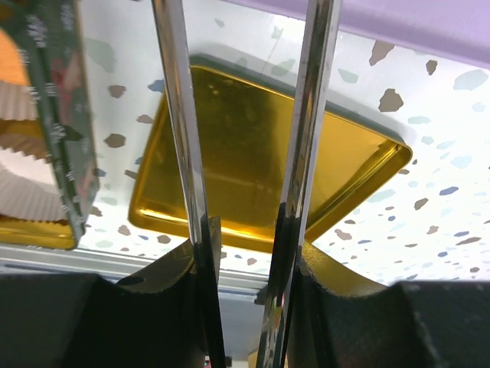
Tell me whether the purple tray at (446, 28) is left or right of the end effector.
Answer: Right.
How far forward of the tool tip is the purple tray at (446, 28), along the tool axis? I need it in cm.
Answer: 8.0 centimeters.
